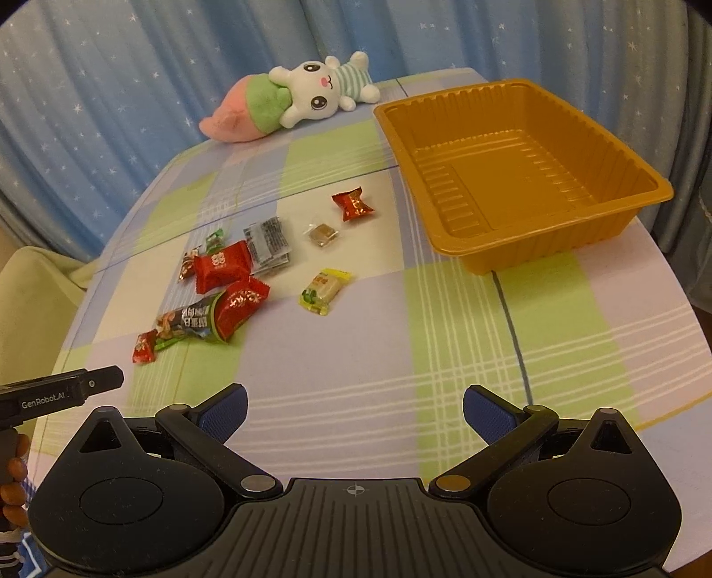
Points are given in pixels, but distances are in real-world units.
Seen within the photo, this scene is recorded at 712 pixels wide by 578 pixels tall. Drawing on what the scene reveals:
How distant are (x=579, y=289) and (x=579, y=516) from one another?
0.748 ft

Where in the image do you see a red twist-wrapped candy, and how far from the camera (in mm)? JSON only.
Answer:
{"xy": [354, 205], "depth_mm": 334}

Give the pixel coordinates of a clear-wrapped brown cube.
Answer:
[324,234]

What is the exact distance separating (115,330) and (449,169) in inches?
18.64

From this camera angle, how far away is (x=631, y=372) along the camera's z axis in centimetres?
16.7

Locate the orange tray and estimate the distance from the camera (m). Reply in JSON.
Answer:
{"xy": [525, 174], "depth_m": 0.307}

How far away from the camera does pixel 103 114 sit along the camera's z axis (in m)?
0.657

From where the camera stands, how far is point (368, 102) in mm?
541

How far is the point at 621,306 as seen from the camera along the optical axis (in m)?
0.195

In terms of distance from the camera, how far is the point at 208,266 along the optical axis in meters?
0.328

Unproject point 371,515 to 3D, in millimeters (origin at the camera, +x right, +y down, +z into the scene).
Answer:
(3, 35, 49)

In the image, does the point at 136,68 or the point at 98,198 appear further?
the point at 98,198

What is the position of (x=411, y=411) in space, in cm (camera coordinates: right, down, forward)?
(3.7, 6.7, 21.0)

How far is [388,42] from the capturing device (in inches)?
24.44

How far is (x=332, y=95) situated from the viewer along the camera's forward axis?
51.5cm

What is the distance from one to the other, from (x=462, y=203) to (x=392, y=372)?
0.184 m

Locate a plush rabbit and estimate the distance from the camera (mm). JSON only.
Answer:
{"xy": [321, 91], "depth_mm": 503}

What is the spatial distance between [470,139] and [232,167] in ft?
1.341

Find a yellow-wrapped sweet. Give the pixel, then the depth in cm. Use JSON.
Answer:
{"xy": [324, 291], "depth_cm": 28.0}

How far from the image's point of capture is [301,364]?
0.844ft

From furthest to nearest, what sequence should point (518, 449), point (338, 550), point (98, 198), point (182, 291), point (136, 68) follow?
point (98, 198) → point (136, 68) → point (182, 291) → point (518, 449) → point (338, 550)

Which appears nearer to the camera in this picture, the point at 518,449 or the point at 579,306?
the point at 518,449
